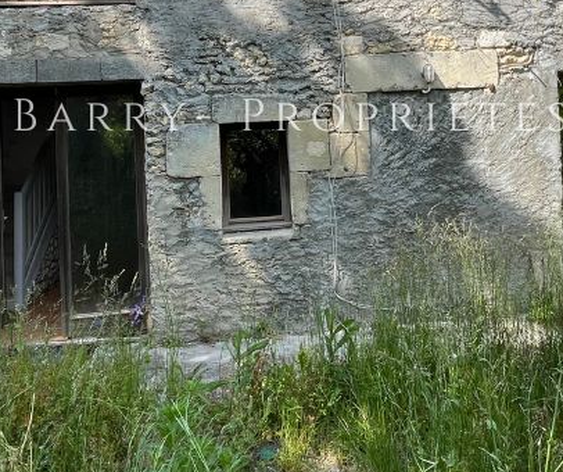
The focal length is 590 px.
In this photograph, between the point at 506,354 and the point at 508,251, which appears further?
the point at 508,251

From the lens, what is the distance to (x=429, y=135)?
471 cm

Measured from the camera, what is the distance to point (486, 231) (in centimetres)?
476

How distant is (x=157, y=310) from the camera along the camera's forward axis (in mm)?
4809

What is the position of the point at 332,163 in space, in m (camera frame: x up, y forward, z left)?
(0.60, 4.72, -0.42)

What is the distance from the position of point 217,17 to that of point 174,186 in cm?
138

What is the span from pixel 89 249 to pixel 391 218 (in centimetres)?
246

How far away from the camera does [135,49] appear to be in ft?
14.9

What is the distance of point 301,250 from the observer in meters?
4.82

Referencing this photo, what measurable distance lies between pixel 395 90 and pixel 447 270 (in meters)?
1.72

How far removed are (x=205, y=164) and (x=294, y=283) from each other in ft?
3.86

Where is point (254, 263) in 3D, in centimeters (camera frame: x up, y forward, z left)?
(-18, 480, 20)

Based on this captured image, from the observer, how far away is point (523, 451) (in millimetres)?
2306

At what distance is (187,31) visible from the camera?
452 cm

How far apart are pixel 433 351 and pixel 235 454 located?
3.23 ft

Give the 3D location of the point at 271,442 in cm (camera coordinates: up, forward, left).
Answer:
(-92, 301, 3)

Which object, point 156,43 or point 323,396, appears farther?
point 156,43

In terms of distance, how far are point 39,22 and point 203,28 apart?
1.24 meters

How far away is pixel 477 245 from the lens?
3457mm

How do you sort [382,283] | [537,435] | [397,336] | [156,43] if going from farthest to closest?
[156,43]
[382,283]
[397,336]
[537,435]

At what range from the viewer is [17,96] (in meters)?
4.87

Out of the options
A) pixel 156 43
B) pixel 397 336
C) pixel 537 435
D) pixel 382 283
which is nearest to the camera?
pixel 537 435

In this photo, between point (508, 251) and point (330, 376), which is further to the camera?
point (508, 251)
